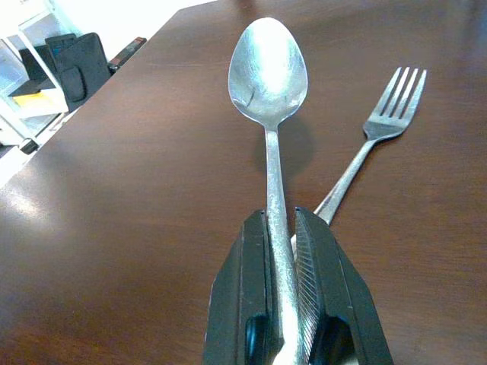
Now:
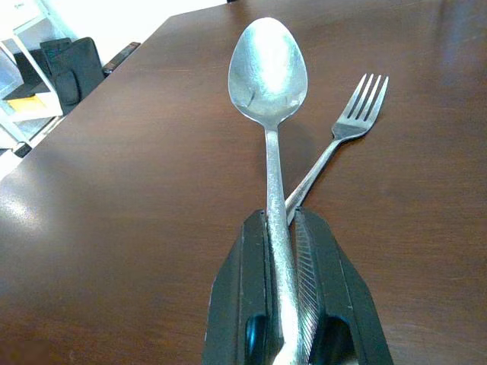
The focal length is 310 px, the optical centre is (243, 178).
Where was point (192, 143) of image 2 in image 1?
[208, 142]
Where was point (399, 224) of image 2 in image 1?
[449, 236]
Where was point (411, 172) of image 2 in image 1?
[458, 176]
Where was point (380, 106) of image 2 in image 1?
[417, 103]
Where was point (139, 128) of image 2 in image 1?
[151, 127]
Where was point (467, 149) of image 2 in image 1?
out of view
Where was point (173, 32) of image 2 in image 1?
[183, 25]
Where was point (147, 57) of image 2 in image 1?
[156, 51]
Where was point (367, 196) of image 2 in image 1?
[410, 203]
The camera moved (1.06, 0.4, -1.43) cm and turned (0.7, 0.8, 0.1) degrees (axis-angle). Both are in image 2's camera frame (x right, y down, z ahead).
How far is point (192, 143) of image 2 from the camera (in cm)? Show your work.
Same point in image 1: (208, 142)
Lens distortion: small
Without the rotation = (208, 142) rotated by (-0.7, -0.8, -0.1) degrees = (204, 146)
Disparity in x = 204 − 192 = 12 px
Pixels from centre = 204 − 243 = -39 px
Depth = (focal length × move right − pixels from centre × move ahead) / disparity = (310 × 1.06 − (-39) × (-1.43)) / 12 = (328.6 − 55.77) / 12 = 272.83 / 12 = 22.7 cm
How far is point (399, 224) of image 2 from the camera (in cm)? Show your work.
Same point in image 1: (449, 236)
Lens distortion: small
Without the rotation = (449, 236) rotated by (-0.7, -0.8, -0.1) degrees = (443, 239)
Disparity in x = 443 − 399 = 44 px
Pixels from centre = 443 − 243 = 200 px
Depth = (focal length × move right − pixels from centre × move ahead) / disparity = (310 × 1.06 − 200 × (-1.43)) / 44 = (328.6 − (-286)) / 44 = 614.6 / 44 = 14.0 cm
